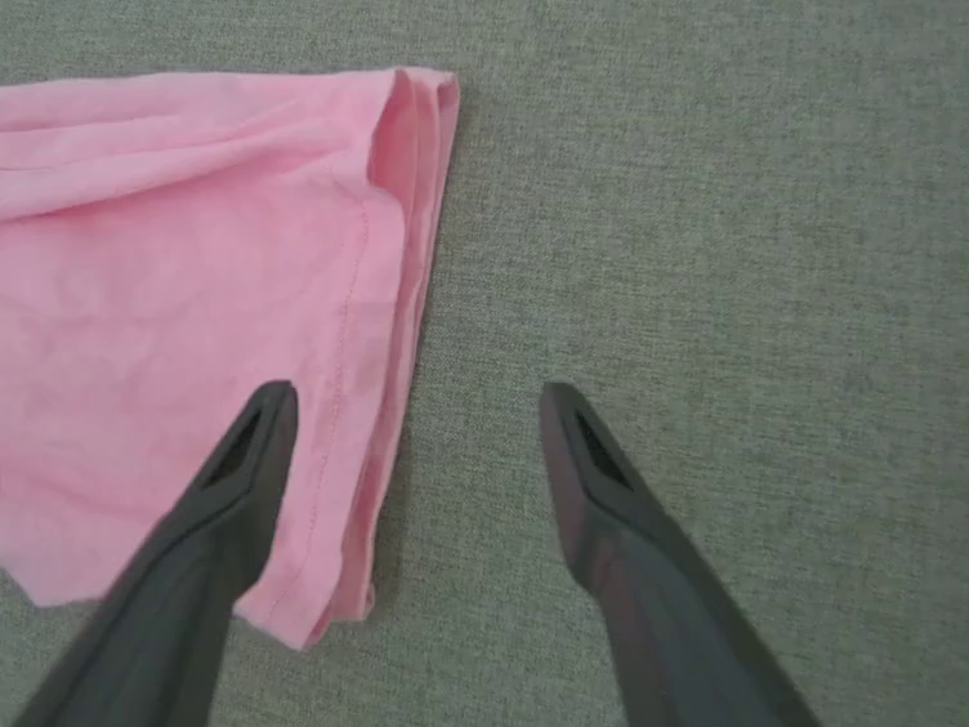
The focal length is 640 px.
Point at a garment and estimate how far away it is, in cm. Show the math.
Position in the image: (49, 297)
Opposite edges: (28, 85), (28, 597)
Apparent size = 597 - 85 = 512 px
Physical size ~ 16.8 cm
Distance = focal length * physical size / apparent size = 640 * 16.8 / 512 = 21.0 cm
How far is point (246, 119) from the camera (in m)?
0.20
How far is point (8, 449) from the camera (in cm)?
19.6
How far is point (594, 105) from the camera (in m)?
0.19
